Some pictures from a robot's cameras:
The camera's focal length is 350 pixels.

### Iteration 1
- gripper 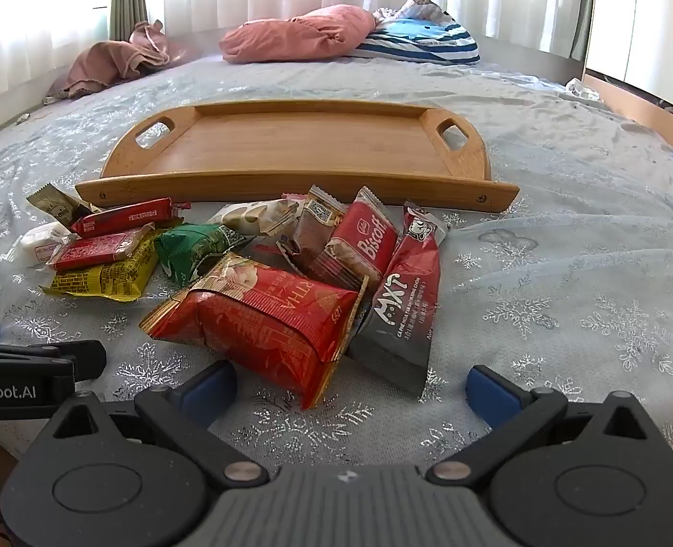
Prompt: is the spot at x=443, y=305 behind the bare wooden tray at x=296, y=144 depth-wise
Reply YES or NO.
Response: NO


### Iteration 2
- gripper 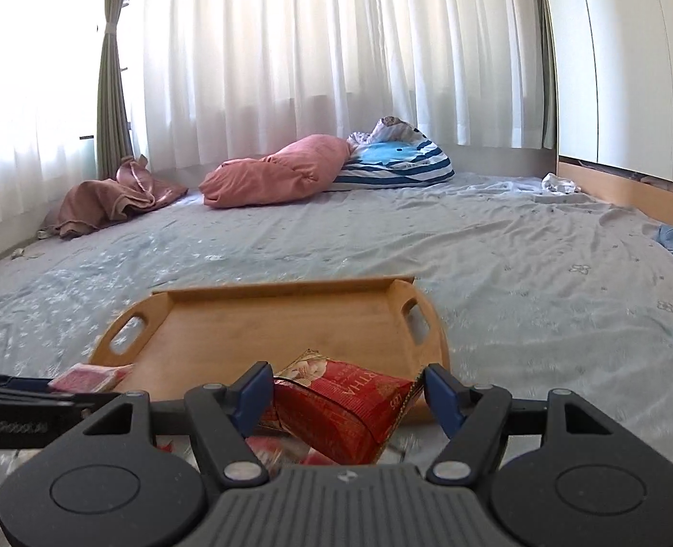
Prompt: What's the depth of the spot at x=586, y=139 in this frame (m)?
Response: About 1.101 metres

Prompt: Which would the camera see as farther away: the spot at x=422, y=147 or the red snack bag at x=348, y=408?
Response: The spot at x=422, y=147

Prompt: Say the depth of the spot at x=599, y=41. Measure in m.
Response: About 0.831 metres


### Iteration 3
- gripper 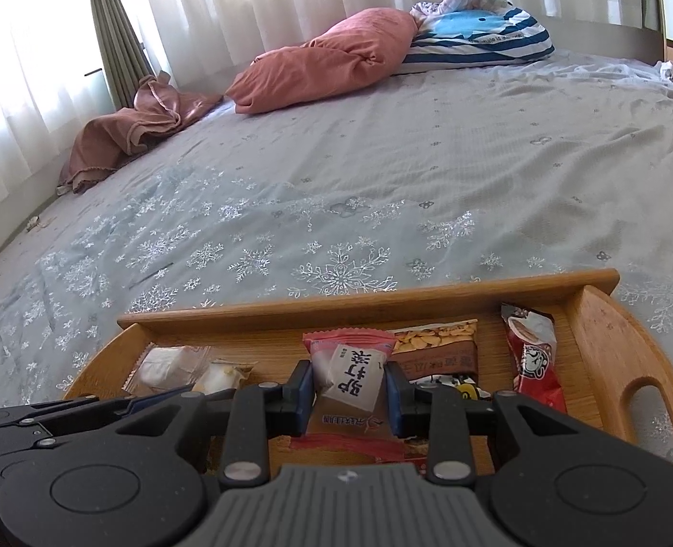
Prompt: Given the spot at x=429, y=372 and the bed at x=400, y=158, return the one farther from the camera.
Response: The bed at x=400, y=158

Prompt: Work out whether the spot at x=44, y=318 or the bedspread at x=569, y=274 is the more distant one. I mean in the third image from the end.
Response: The bedspread at x=569, y=274

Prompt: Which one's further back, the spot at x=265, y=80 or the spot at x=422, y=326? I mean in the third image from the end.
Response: The spot at x=265, y=80

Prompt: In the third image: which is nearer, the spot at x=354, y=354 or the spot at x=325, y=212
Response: The spot at x=354, y=354

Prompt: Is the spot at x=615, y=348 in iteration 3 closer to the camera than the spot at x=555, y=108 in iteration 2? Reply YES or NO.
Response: YES

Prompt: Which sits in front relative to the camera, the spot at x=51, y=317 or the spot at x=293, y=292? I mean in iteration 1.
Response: The spot at x=293, y=292

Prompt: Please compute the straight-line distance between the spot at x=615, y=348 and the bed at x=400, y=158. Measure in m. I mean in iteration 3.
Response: About 0.335 metres

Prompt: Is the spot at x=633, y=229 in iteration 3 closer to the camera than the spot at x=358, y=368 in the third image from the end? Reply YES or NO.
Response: NO

